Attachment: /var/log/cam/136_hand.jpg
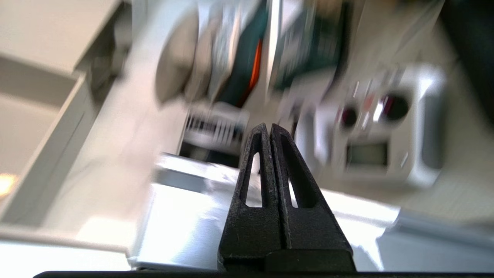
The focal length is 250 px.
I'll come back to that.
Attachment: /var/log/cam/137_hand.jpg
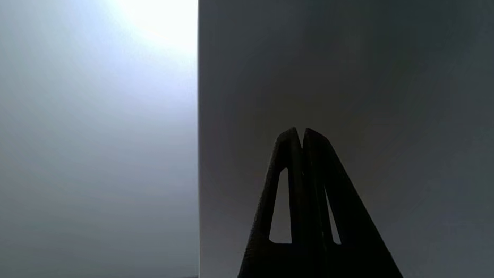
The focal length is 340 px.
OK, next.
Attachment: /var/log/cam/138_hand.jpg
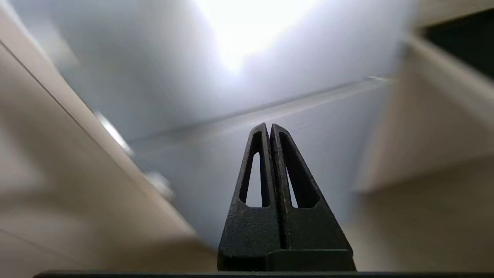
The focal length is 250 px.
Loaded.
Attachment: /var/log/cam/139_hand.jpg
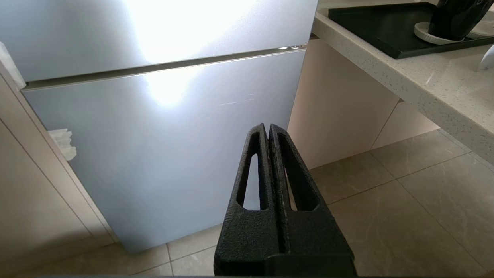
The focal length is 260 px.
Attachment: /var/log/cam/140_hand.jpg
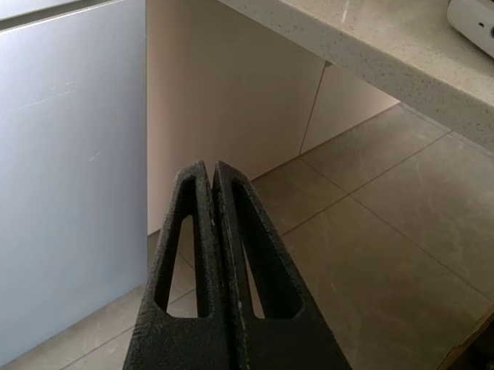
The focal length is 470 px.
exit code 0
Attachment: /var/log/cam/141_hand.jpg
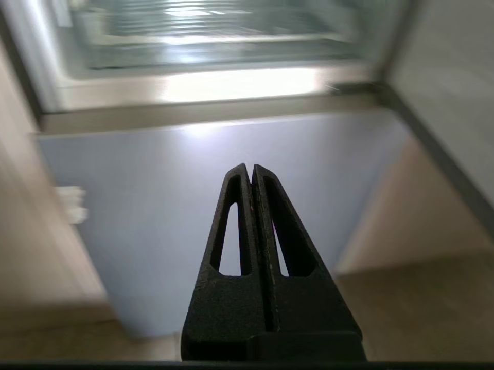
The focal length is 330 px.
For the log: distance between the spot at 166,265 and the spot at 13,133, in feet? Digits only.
1.3
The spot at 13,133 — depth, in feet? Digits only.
1.7
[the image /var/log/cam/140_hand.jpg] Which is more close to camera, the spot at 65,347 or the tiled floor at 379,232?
spot at 65,347
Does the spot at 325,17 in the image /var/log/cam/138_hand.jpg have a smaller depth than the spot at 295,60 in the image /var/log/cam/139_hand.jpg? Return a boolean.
true
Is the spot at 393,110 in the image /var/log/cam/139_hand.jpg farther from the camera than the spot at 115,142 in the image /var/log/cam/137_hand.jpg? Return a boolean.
true
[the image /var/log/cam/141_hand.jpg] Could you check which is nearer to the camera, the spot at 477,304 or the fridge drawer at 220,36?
fridge drawer at 220,36
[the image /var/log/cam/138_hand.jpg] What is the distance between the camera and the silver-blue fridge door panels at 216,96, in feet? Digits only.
1.6
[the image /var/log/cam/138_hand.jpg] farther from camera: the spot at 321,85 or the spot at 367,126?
spot at 367,126
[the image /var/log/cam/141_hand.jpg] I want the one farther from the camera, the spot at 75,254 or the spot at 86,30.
spot at 75,254
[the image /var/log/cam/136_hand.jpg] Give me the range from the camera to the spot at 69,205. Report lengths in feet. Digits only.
4.3
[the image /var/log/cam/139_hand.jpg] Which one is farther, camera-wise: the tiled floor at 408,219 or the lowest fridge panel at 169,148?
tiled floor
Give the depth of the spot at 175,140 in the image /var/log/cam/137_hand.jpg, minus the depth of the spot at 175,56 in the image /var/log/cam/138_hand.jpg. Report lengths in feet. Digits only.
0.3
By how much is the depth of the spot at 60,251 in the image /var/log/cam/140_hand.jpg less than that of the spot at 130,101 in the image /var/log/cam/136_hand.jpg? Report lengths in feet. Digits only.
2.6
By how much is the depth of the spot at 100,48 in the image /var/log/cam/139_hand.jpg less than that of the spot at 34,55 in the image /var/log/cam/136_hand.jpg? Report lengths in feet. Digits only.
2.2
